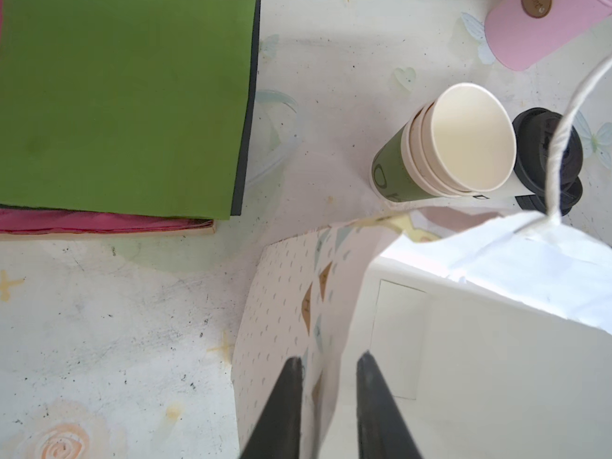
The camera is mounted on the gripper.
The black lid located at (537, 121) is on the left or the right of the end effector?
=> right
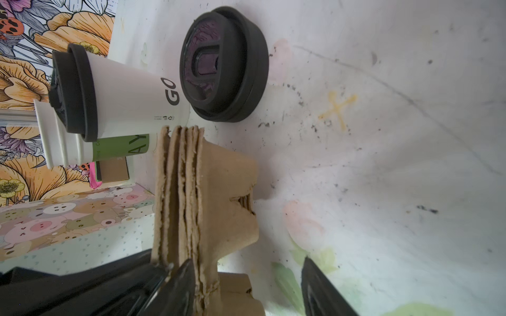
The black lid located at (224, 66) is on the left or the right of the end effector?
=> left
